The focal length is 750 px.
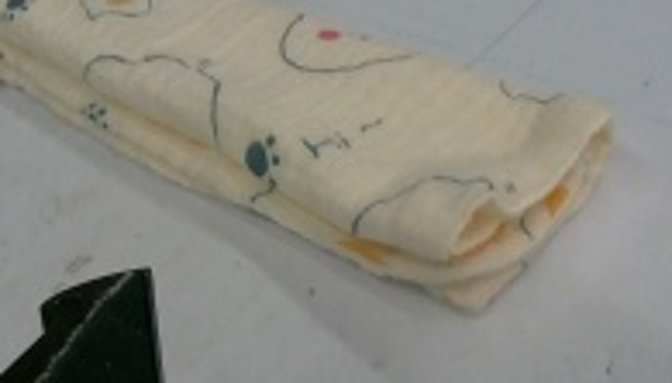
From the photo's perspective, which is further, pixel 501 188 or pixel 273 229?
pixel 273 229

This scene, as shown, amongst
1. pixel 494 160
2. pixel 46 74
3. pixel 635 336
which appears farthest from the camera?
pixel 46 74

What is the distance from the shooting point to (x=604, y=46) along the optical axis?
0.797ft

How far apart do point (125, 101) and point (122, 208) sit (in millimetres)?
36

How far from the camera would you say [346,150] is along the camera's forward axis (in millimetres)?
204

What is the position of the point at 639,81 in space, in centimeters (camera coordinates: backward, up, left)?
(-22.8, 3.3, -9.3)

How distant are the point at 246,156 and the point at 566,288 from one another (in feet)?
0.319

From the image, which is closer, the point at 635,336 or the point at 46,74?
the point at 635,336

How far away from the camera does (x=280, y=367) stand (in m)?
0.193

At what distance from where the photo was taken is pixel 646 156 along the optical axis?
207 mm

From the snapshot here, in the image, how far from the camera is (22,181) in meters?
0.282

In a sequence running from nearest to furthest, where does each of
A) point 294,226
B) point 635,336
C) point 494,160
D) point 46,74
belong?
point 635,336, point 494,160, point 294,226, point 46,74

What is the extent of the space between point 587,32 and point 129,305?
0.201 metres

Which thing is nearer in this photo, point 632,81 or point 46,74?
point 632,81

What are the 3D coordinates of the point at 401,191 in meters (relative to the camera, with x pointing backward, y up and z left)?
(-0.184, 0.000, -0.016)

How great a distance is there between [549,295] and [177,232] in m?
0.117

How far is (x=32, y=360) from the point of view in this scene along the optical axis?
0.077 metres

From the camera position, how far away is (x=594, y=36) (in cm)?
24.8

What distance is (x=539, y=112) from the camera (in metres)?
0.204

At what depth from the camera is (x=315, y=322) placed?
0.199 m

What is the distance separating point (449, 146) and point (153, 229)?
0.100m

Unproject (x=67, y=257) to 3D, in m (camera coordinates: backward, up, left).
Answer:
(-0.246, -0.022, 0.086)

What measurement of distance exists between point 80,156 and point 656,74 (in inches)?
7.83
